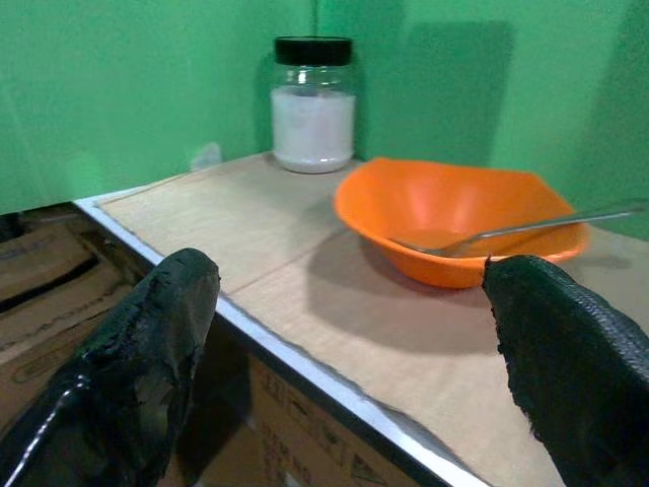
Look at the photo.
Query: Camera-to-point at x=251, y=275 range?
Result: 30.8 centimeters
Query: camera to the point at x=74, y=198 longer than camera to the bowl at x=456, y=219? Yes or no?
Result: yes
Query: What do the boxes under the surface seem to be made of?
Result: Brown cardboard
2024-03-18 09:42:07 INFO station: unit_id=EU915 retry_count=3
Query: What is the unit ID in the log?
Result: EU915
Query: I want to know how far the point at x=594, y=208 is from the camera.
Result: 36.5 centimeters
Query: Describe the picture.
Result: Between two dark gripper fingers, an orange bowl with a metal utensil in it and a clear jar of white contents sit on a brown-covered surface against green walls.
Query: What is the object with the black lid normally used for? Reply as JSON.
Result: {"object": "jar", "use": "storing food or other dry goods"}
